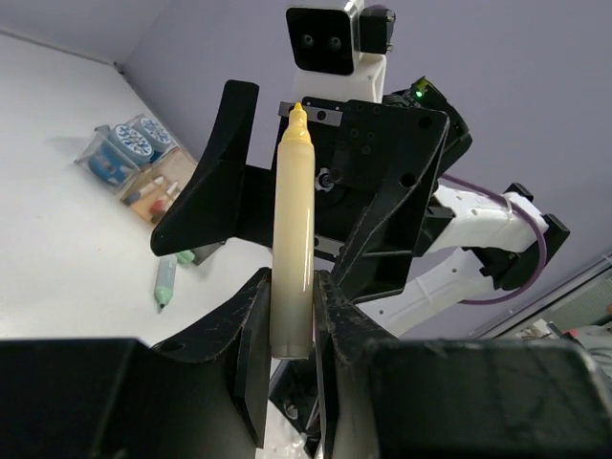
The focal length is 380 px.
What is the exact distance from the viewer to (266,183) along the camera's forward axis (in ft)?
0.791

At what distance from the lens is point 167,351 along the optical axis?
3.6 cm

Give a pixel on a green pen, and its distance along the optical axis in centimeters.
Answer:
(165, 284), 50.6 centimeters

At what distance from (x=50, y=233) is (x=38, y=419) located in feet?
1.593

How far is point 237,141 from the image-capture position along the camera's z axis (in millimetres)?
220

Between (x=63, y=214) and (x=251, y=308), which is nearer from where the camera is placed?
(x=251, y=308)

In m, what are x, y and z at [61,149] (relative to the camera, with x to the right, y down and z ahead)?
(-0.356, -0.123, 0.533)

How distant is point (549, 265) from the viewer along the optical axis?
2.498ft

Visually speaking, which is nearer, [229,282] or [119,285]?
[119,285]

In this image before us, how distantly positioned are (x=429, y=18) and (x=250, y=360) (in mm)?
835

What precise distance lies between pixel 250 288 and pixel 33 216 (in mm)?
433

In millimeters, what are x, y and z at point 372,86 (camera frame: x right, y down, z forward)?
(39, -90, 227)

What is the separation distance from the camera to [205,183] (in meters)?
0.201

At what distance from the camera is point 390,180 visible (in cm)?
19.0

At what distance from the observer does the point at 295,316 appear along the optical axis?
11.7 cm

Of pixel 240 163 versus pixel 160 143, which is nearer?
pixel 240 163

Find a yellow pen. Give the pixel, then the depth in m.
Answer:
(294,220), 0.128 m

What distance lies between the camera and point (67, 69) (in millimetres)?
680

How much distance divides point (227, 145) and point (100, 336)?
0.298m
